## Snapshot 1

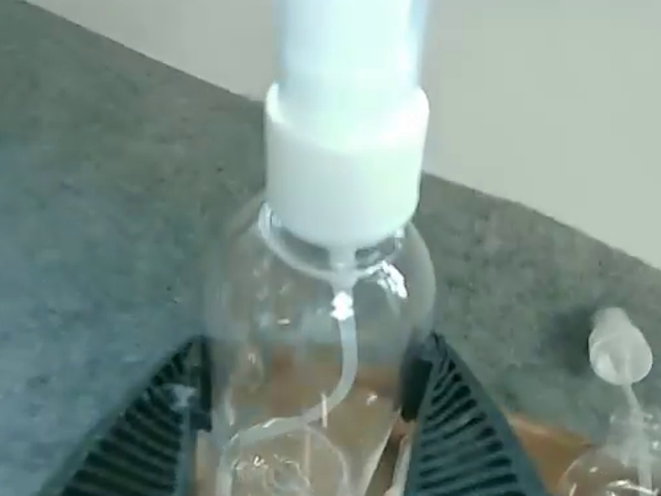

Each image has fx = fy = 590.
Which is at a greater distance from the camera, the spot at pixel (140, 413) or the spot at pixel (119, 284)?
spot at pixel (119, 284)
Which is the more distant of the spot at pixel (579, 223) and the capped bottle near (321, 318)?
spot at pixel (579, 223)
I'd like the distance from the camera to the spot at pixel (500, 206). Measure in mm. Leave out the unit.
335
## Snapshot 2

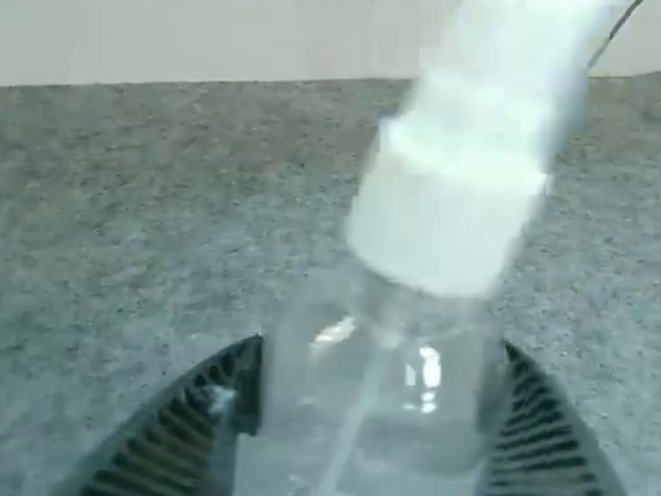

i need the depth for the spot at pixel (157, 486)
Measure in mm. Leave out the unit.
85
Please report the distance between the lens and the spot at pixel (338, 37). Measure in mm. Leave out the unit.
331
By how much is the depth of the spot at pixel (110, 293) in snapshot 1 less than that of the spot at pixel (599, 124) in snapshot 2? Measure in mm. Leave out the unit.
95
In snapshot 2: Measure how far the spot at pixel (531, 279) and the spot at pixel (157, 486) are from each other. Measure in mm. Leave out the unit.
195
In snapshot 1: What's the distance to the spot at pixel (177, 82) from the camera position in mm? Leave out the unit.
372
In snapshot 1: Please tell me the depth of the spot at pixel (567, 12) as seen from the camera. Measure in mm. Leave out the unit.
267
